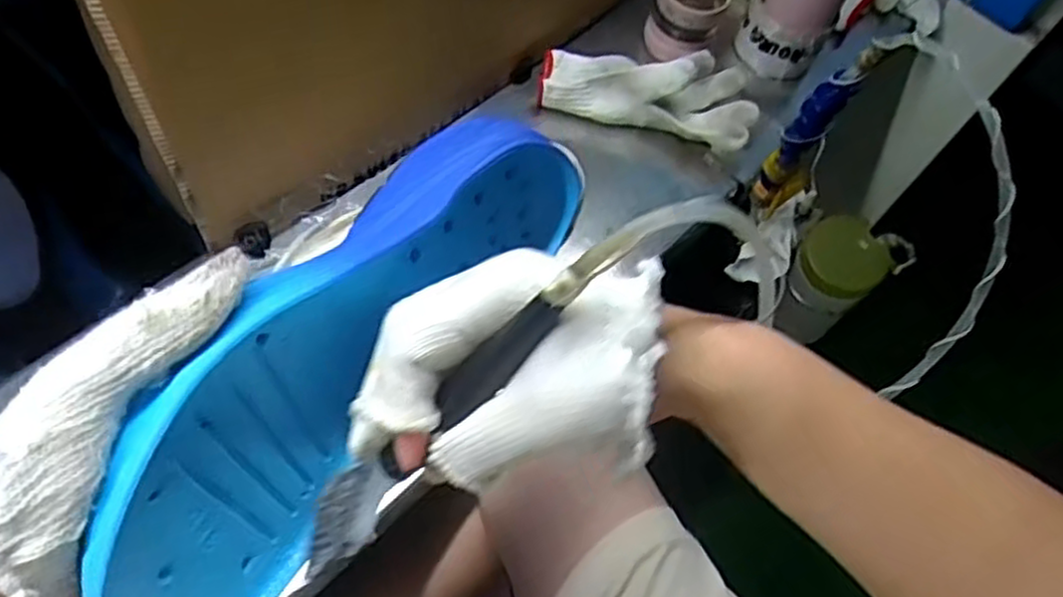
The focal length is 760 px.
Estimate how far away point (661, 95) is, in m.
0.643
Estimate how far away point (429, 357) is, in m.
0.268
